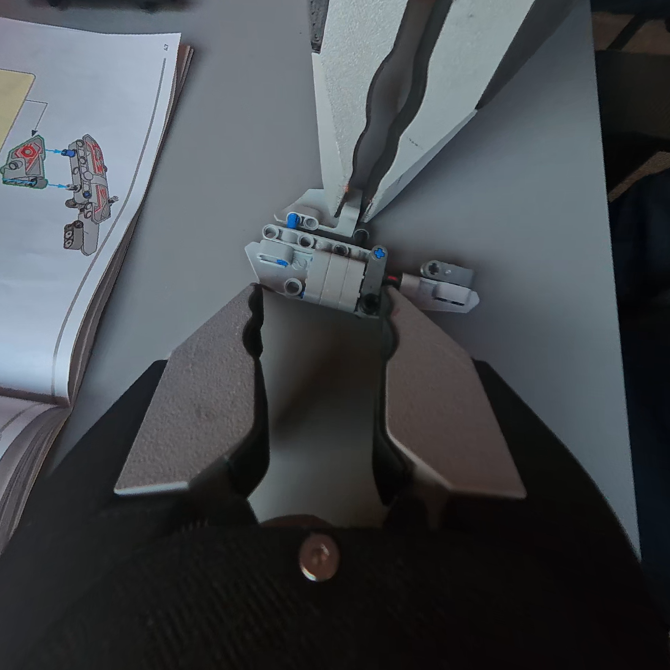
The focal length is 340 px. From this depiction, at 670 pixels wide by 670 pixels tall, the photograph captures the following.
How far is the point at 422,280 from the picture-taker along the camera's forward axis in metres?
0.150

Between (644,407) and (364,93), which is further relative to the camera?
(644,407)

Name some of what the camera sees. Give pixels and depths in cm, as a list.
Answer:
- grey Lego assembly (330, 274): 14.2 cm
- open instruction booklet (27, 199): 15.1 cm
- grey table (224, 112): 17.5 cm

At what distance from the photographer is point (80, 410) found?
138mm

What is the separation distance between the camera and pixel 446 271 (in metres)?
0.149

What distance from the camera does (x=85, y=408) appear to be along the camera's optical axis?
0.453 feet

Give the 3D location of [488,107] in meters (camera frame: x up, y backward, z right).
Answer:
(0.130, -0.191, 0.087)

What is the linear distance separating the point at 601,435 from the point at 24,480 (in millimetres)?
230

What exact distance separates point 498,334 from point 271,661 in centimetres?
15.2

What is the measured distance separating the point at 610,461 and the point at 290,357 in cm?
14.6

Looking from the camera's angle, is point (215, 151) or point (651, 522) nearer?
point (215, 151)

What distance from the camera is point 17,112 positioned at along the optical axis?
16.2 centimetres

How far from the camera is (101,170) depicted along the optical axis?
0.523ft

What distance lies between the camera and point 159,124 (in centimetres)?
16.6

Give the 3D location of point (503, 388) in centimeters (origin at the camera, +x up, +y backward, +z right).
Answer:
(-1.3, -8.6, 4.1)

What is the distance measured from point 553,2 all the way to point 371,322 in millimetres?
123

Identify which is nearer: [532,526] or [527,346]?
[532,526]

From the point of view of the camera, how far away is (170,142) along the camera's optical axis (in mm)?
168
